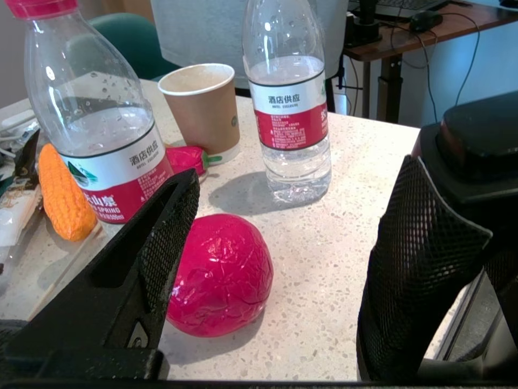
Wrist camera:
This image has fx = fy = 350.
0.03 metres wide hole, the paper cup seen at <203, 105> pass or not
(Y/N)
N
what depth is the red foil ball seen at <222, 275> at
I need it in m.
0.203 metres
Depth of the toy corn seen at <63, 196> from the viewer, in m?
0.320 metres
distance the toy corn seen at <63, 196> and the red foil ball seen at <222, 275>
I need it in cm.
21.3 centimetres
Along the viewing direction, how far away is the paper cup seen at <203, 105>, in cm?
35.3 centimetres
